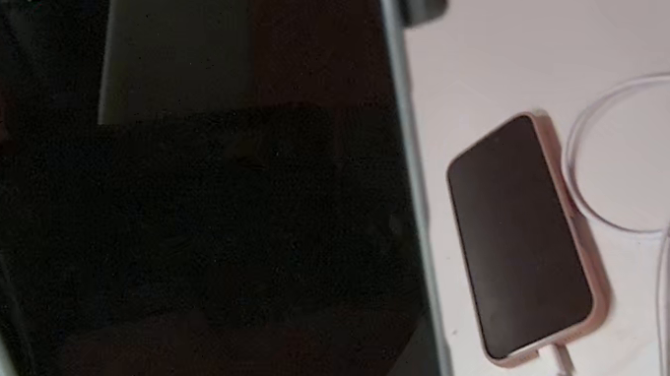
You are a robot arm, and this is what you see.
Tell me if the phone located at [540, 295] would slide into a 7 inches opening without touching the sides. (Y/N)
Y
